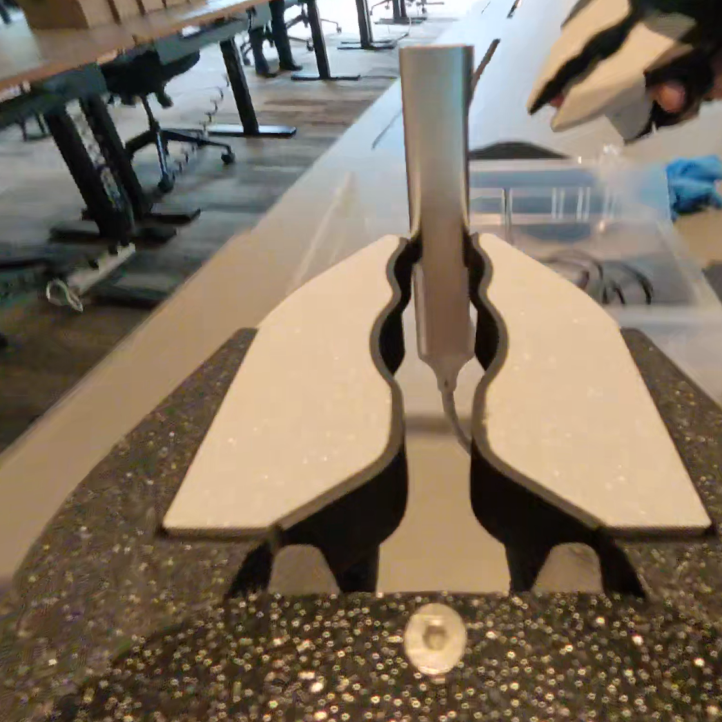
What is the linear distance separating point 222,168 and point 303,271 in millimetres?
2682

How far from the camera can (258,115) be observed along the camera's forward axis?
334.6 cm

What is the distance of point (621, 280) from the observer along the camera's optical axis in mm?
440

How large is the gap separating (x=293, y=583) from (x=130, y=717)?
1.7cm

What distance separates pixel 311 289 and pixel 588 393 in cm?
5.6

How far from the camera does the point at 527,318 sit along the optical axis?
92 mm

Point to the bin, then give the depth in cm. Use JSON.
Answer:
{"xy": [660, 251], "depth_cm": 40.4}

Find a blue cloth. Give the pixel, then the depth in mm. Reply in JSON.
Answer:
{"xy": [693, 181], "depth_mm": 506}

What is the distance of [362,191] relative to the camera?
1.653 feet

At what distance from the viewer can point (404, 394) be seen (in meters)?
0.390

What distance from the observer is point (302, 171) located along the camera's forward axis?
263.4 cm

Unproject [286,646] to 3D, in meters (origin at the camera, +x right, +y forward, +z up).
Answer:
(-0.006, 0.054, -0.025)

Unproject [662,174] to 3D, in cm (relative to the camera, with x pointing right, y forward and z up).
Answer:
(26.3, 39.7, 16.4)

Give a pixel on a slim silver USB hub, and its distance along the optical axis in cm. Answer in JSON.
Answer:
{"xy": [436, 137], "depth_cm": 11.5}

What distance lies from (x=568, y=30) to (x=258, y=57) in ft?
14.973

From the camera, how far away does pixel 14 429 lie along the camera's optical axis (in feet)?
5.155

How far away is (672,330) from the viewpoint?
27.2 centimetres
